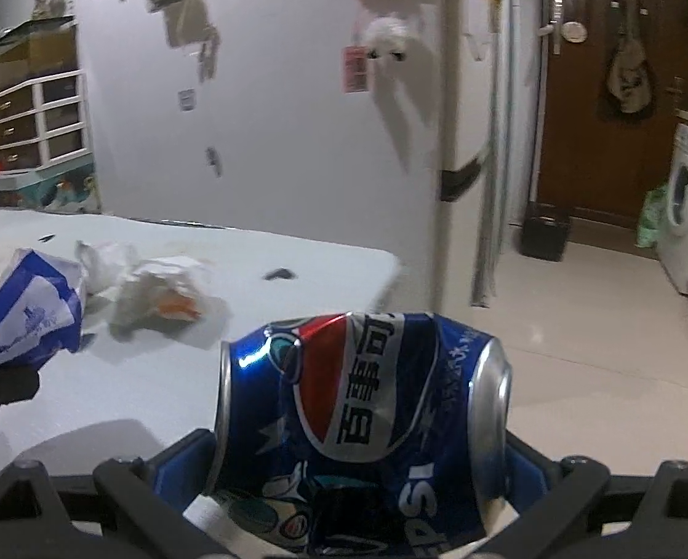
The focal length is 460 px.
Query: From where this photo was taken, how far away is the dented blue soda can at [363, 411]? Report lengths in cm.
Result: Somewhere near 11.3 cm.
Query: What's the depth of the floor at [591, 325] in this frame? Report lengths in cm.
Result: Roughly 167.9 cm.
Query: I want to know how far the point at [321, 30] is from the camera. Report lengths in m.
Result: It's about 0.904 m away.
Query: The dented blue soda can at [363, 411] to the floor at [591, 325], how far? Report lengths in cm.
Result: Around 186.8 cm.
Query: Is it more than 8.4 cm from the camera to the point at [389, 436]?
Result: Yes
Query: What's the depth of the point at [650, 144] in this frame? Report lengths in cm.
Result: Maybe 232.9 cm.
